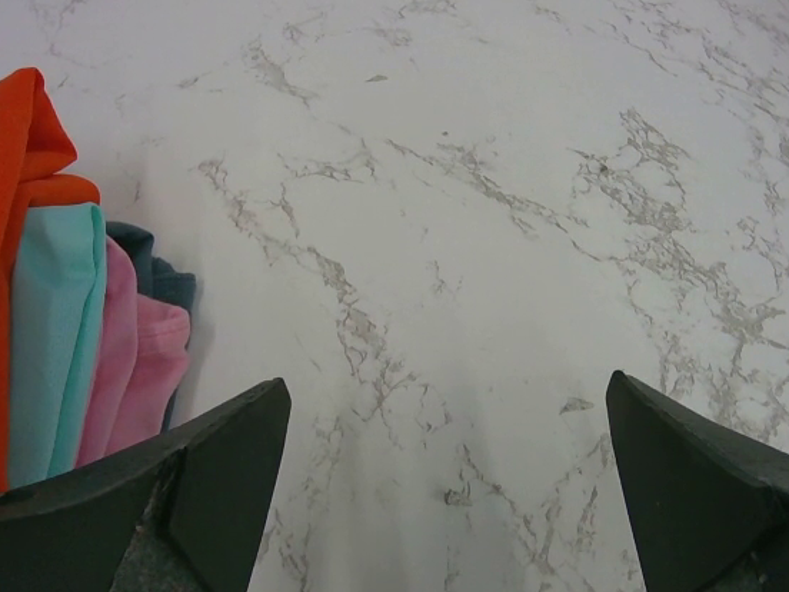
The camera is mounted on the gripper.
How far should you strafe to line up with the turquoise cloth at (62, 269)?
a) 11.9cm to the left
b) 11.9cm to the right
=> a
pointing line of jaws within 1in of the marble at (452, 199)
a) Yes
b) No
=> b
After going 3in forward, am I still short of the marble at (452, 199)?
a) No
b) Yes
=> b
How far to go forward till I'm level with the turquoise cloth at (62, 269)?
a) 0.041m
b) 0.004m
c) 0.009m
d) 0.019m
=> a
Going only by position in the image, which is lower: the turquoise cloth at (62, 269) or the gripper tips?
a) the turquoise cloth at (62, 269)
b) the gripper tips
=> b
